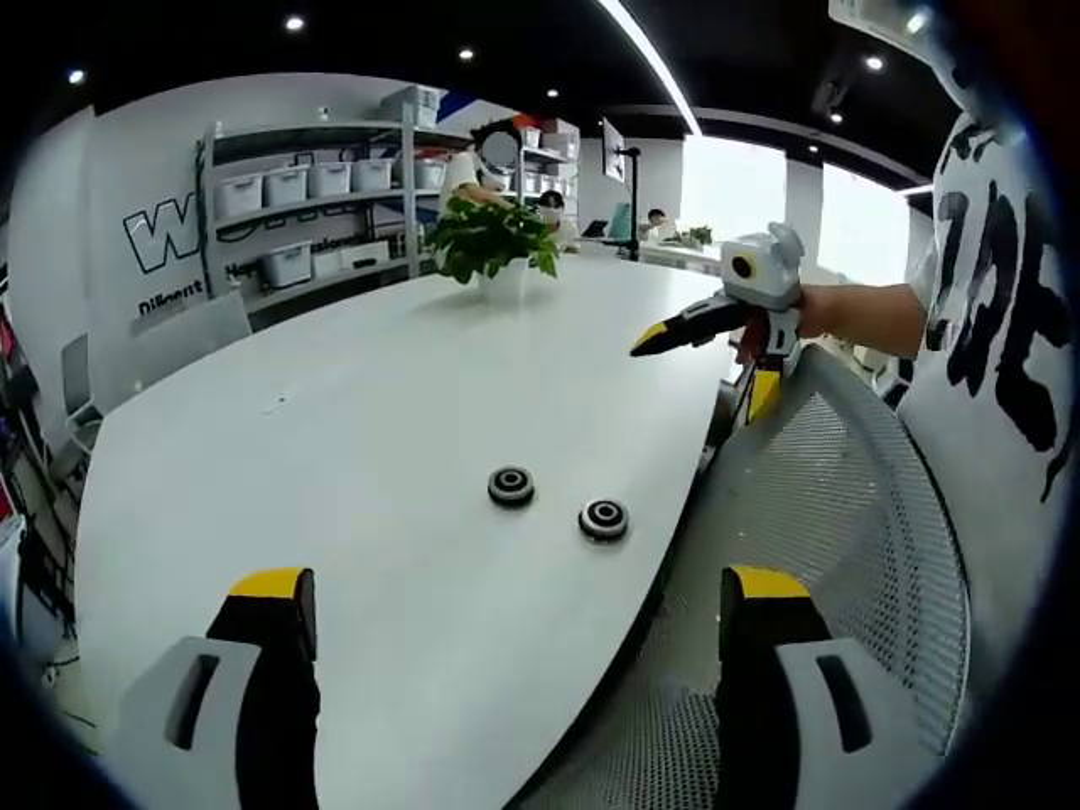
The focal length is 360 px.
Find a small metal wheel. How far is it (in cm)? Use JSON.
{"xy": [512, 490], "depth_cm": 32.2}
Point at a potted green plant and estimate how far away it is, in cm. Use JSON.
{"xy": [493, 243], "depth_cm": 82.8}
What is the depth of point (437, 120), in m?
2.53
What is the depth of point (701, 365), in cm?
61.0
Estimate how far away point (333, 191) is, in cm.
164.7
